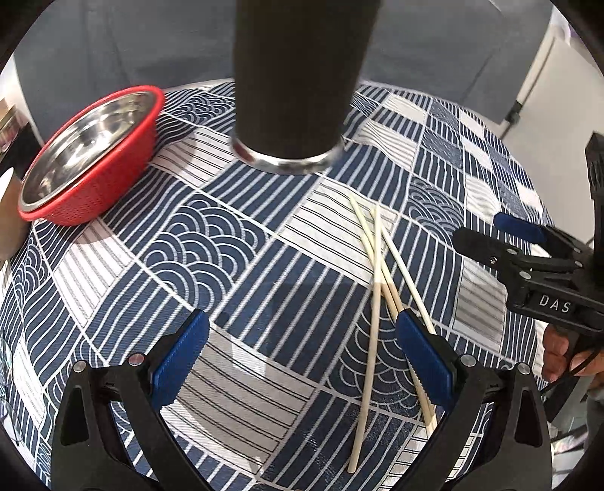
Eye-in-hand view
**With the spot at pixel x=413, y=318 as zero, what's the depth of the tall black holder at x=294, y=84, in m?**
My estimate is 0.032 metres.

**How far away from the viewer does the spot at pixel x=444, y=327 sit, in m?**
Depth: 0.144 metres.

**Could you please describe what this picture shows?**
A gripper with two jaws reaches over a table with a patterned cloth, on which there are some thin sticks, a tall dark cylindrical container and a basket with a metal bowl in it, while another gripper device is partly visible at the right.

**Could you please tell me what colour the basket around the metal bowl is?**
The basket is red.

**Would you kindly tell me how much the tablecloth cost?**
I'm sorry, but I can't tell the tablecloth's price from the photo.

